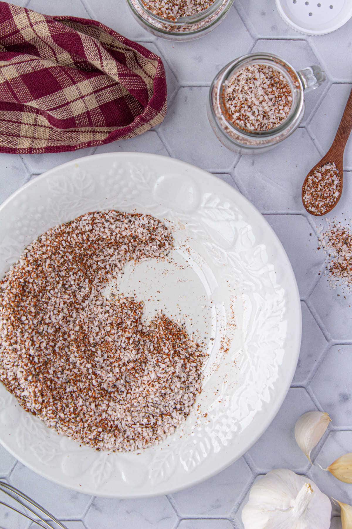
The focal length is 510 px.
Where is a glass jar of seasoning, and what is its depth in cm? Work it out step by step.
Pixel: (259, 101)
Endpoints: (213, 131), (319, 66)
Size in pixels = √((319 - 213)² + (131 - 66)²) = 124 px
Physical size ≈ 7.0 cm
Depth = focal length × physical size / size in pixels = 510 × 7.0 / 124 = 28.8 cm
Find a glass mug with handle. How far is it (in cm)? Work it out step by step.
Pixel: (264, 136)
Endpoints: (215, 133), (320, 66)
Size in pixels = √((320 - 215)² + (133 - 66)²) = 125 px
Physical size ≈ 7.0 cm
Depth = focal length × physical size / size in pixels = 510 × 7.0 / 125 = 28.6 cm
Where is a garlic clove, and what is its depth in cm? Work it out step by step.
Pixel: (311, 430)
Endpoints: (301, 450), (319, 411)
Size in pixels = √((319 - 301)² + (450 - 411)²) = 43 px
Physical size ≈ 2.7 cm
Depth = focal length × physical size / size in pixels = 510 × 2.7 / 43 = 32.0 cm
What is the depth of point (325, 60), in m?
0.316
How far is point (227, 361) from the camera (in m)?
0.321
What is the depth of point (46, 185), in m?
0.291
